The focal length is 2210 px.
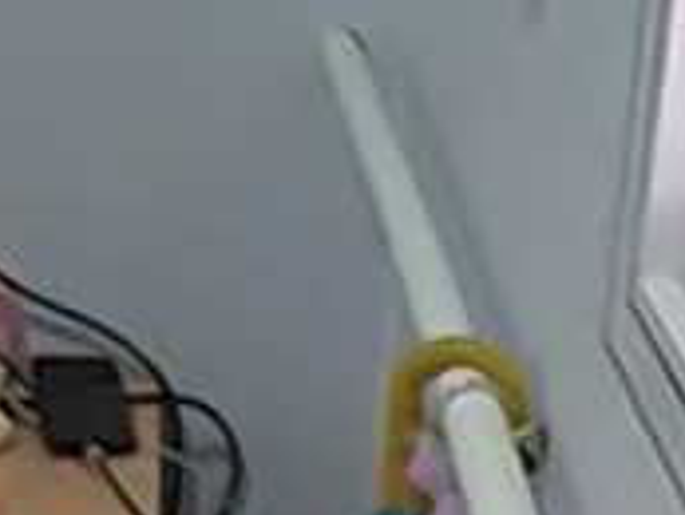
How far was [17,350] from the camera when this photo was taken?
1775 mm

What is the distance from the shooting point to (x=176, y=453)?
1.84m

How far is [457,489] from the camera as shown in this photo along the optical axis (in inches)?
46.45

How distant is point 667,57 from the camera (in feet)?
3.15

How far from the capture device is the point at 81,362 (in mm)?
1857
